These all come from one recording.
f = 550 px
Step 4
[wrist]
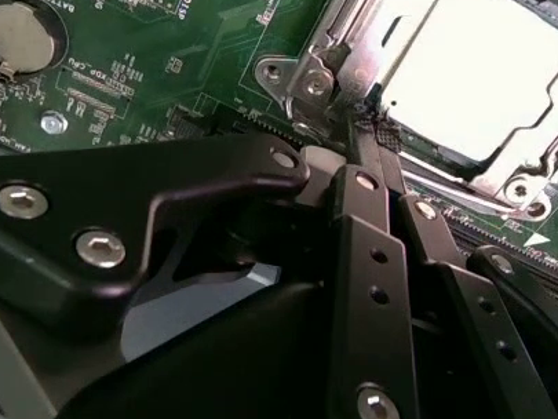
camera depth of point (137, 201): 8.3 centimeters.
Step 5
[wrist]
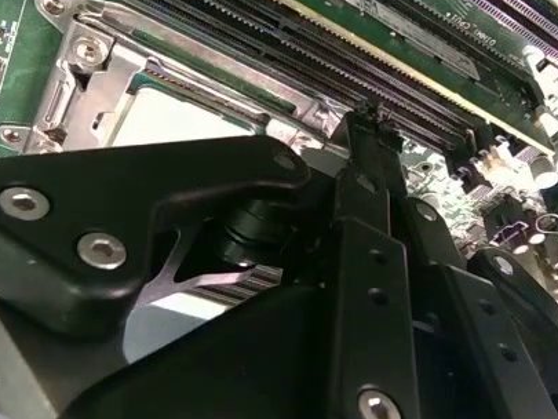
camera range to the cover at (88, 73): 16.1 centimeters.
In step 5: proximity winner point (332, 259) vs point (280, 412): Point (280, 412).
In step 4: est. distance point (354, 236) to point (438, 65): 6.9 centimeters.
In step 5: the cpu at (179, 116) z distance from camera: 16.6 centimeters.
